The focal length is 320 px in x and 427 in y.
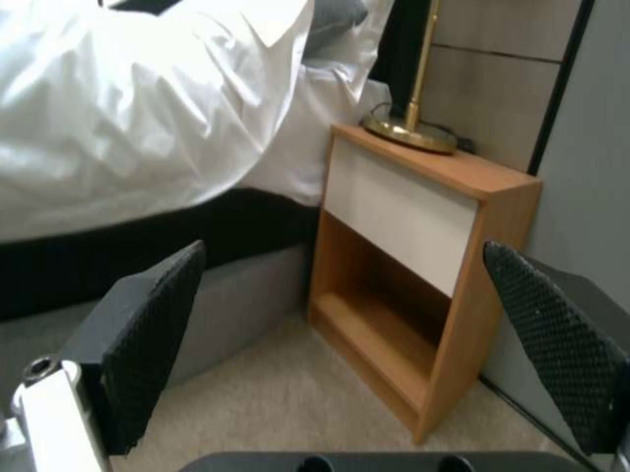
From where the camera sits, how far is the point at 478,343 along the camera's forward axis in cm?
74.8

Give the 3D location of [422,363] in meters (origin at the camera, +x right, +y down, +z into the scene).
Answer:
(0.269, 0.242, 0.793)

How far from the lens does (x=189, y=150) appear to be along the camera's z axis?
50.0 centimetres

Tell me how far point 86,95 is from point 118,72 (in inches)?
1.84

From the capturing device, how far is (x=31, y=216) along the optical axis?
1.336 feet

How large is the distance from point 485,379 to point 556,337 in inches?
36.13

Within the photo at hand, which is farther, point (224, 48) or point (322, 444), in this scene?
point (322, 444)

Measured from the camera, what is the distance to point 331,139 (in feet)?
2.477

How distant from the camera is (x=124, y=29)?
439 millimetres

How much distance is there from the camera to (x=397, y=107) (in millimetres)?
886

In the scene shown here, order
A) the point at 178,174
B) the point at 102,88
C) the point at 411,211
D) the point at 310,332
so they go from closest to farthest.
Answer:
the point at 102,88 → the point at 178,174 → the point at 411,211 → the point at 310,332

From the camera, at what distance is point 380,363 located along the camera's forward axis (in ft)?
2.498

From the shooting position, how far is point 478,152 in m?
0.812

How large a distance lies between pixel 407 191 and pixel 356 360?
1.209 ft

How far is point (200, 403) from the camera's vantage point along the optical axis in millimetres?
672

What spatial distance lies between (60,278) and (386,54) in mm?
818

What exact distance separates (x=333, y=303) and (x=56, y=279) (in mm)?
620

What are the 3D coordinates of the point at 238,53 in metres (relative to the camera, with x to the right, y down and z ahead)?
(-0.124, -0.220, 0.510)

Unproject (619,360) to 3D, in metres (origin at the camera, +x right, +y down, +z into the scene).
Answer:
(0.068, 0.021, 0.070)

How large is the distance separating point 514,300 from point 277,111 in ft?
1.628

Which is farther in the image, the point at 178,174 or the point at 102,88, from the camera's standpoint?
the point at 178,174

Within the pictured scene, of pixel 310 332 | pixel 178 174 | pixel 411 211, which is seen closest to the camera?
pixel 178 174
